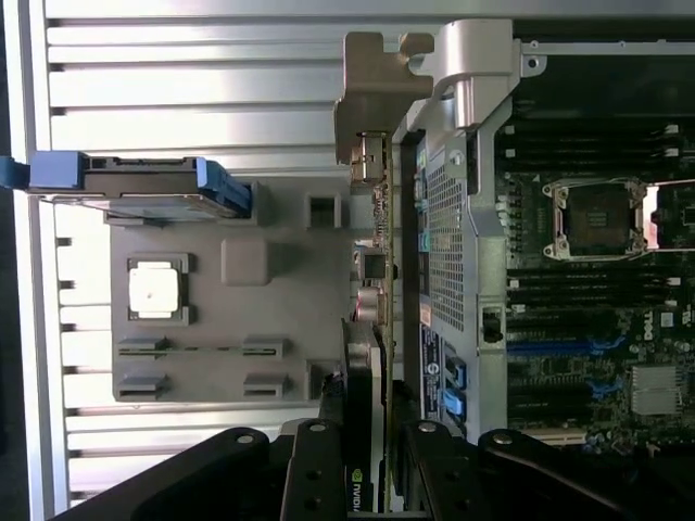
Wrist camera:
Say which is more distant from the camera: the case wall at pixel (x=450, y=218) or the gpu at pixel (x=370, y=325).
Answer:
the case wall
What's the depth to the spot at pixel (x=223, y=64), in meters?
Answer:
0.394 m
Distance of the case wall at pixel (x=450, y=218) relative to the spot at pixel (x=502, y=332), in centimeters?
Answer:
8.6 cm
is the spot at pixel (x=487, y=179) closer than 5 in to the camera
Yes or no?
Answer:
no
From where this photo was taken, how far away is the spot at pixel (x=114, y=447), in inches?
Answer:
15.8 in
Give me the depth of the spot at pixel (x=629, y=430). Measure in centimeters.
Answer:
39.7 cm
